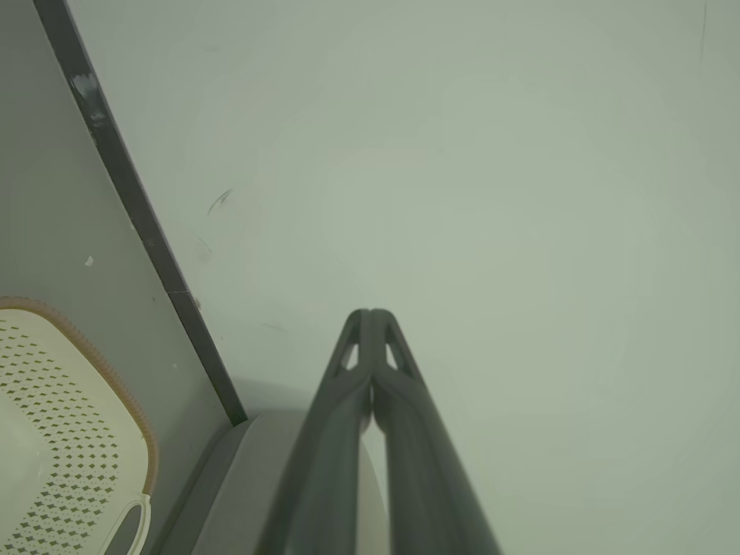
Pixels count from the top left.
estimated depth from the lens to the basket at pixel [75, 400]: 422 millimeters
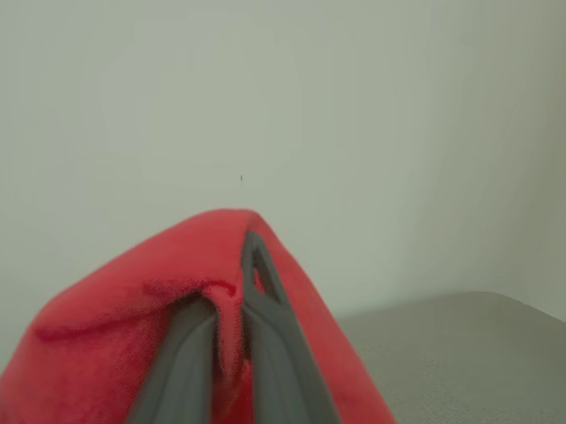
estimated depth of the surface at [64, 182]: 402 millimeters
